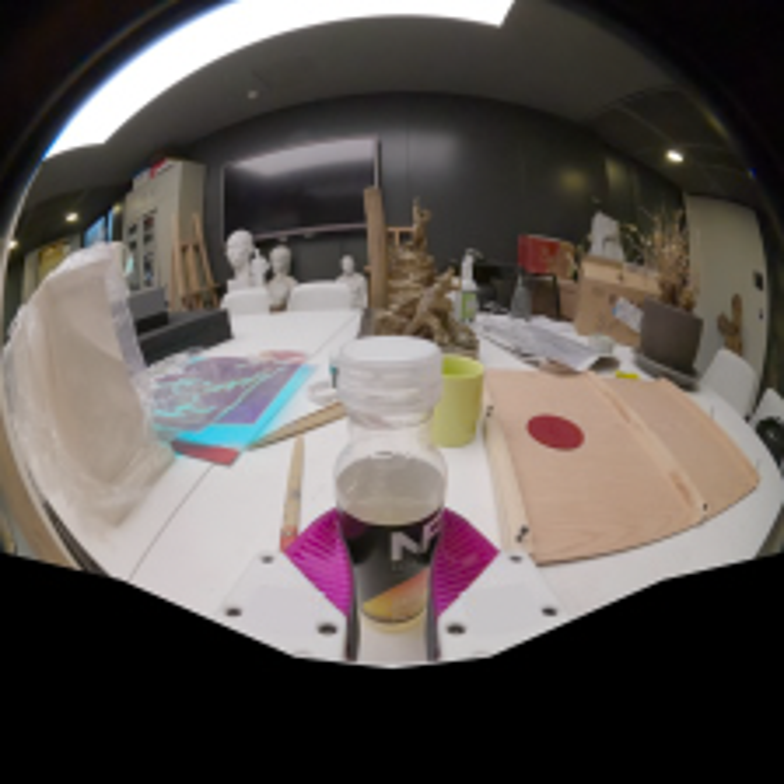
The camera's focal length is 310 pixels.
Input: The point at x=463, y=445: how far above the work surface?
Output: 0.0 centimetres
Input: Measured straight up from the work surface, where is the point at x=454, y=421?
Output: 3.6 centimetres
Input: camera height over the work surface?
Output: 22.4 centimetres
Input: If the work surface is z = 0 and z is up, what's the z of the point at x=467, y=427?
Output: 2.4 centimetres
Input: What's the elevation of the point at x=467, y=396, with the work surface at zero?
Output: 6.8 centimetres
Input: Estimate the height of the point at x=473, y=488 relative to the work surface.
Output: 0.0 centimetres
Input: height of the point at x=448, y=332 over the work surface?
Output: 5.8 centimetres
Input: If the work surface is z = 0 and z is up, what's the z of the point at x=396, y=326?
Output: 6.4 centimetres
